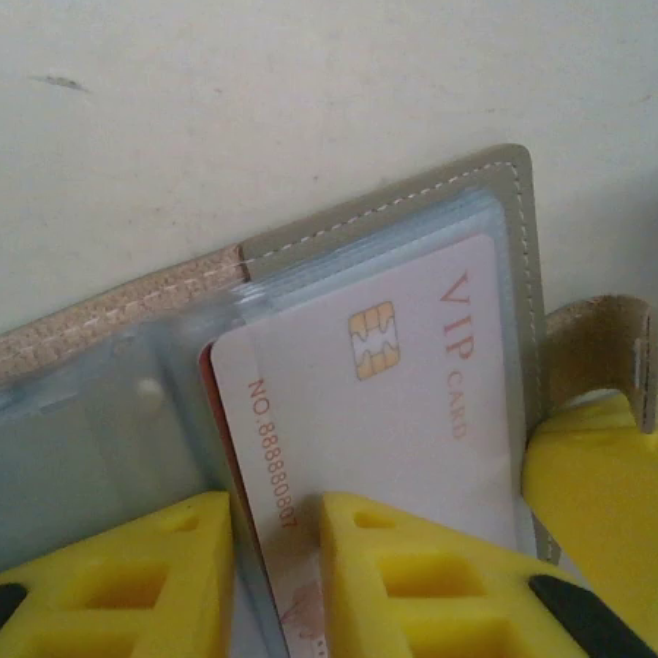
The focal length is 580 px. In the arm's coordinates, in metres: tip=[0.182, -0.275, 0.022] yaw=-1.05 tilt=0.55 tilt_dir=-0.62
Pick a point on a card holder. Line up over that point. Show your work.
Card holder: at (66, 427)
Spot straight below the gripper: (276, 520)
Gap right in the picture ≈ -0.030 m
Gap up in the picture ≈ 0.022 m
Picture right, in the arm's axes = (cos(yaw), sin(yaw)) = (cos(-1.05), sin(-1.05)) = (0.498, -0.867)
Picture up, in the arm's axes = (-sin(yaw), cos(yaw)) = (0.867, 0.498)
Move = gap right × picture right + gap up × picture up = -0.030 × (0.498, -0.867) + 0.022 × (0.867, 0.498) = (0.004, 0.037) m
New position = tip + move = (0.182, -0.275) + (0.004, 0.037) = (0.186, -0.238) m
Distance to move = √(0.004² + 0.037²) = 0.037 m
Lined up already (within 0.02 m)? 0.037 ≥ 0.02, so no
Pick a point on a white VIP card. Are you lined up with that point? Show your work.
White VIP card: at (364, 391)
Spot straight below the gripper: (276, 520)
Gap right in the picture ≈ 0.016 m
Gap up in the picture ≈ 0.020 m
Picture right, in the arm's axes = (cos(yaw), sin(yaw)) = (cos(-1.05), sin(-1.05)) = (0.498, -0.867)
Picture up, in the arm's axes = (-sin(yaw), cos(yaw)) = (0.867, 0.498)
Move = gap right × picture right + gap up × picture up = 0.016 × (0.498, -0.867) + 0.020 × (0.867, 0.498) = (0.025, -0.004) m
New position = tip + move = (0.182, -0.275) + (0.025, -0.004) = (0.207, -0.279) m
Distance to move = √(0.025² + (-0.004)²) = 0.025 m
Lined up (within 0.02 m)? 0.025 ≥ 0.02, so no
